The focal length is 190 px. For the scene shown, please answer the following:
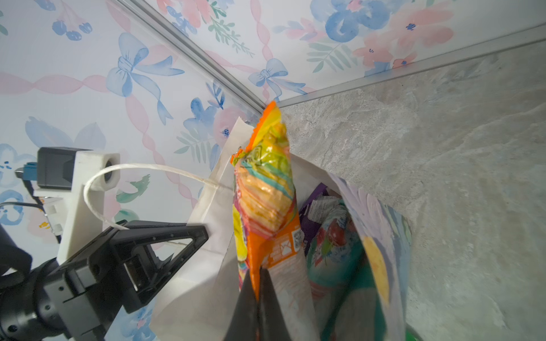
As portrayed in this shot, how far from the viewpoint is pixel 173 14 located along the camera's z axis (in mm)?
464

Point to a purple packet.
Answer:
(317, 200)

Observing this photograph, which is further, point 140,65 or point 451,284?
point 140,65

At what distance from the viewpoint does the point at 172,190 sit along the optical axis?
539 millimetres

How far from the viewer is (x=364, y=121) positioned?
1.268 ft

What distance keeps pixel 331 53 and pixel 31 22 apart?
595mm

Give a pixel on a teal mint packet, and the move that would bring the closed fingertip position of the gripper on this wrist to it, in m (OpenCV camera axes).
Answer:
(333,244), offset (0.077, 0.019, 0.098)

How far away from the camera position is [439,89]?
0.31 m

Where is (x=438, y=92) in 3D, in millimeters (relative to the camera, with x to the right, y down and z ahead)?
(291, -119, 310)

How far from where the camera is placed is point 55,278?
132 mm

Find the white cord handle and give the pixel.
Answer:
(136, 166)

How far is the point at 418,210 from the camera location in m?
0.28

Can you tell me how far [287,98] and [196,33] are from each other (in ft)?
1.00

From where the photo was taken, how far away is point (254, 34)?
1.445 ft

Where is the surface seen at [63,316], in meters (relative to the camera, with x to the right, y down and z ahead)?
(-0.136, 0.095, 0.133)

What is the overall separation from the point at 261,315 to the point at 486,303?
0.997 feet

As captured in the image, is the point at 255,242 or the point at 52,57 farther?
the point at 52,57

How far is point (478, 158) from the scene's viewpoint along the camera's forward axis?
25.3 centimetres

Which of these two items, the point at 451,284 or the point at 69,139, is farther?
the point at 69,139

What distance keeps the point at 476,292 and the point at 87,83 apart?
72.2cm
